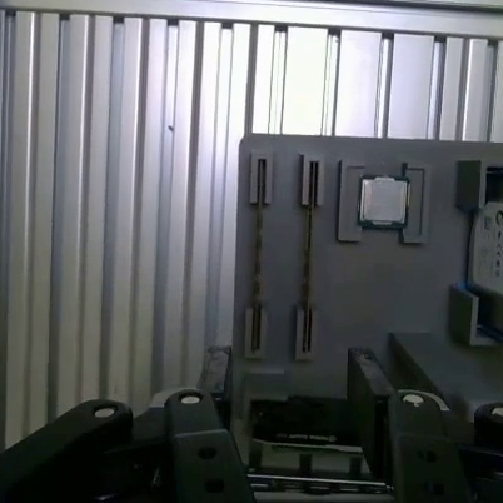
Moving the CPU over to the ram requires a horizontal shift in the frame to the left.
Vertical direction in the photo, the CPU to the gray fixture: down.
